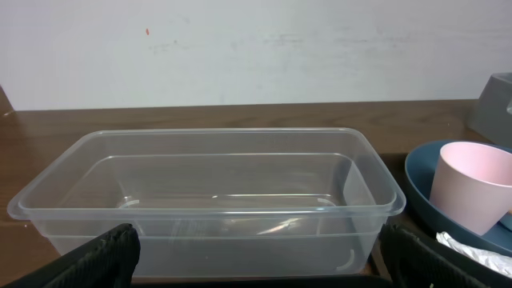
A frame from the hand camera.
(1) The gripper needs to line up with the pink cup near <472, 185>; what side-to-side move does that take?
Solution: 7.9 inches to the right
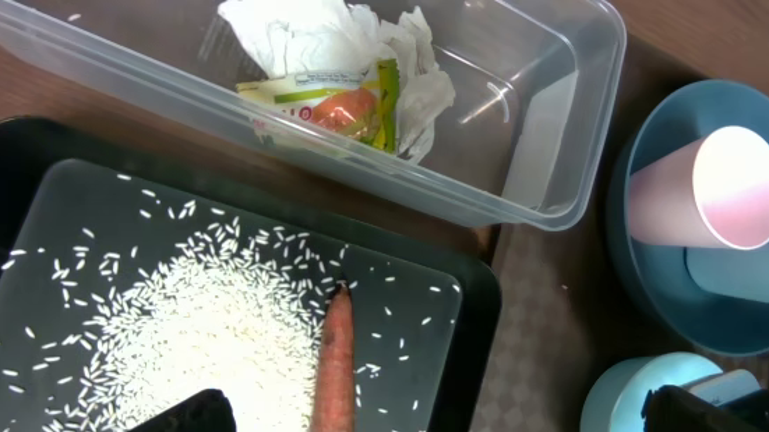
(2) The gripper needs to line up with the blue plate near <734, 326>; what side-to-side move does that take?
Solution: 9.0 inches to the right
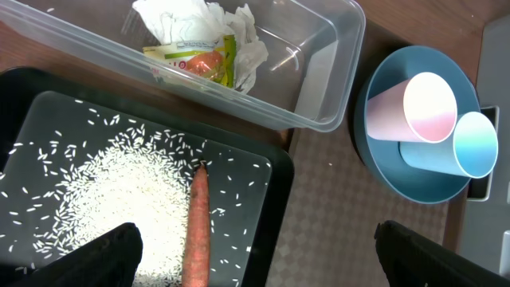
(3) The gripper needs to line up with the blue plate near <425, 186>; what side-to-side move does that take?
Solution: 8.9 inches to the right
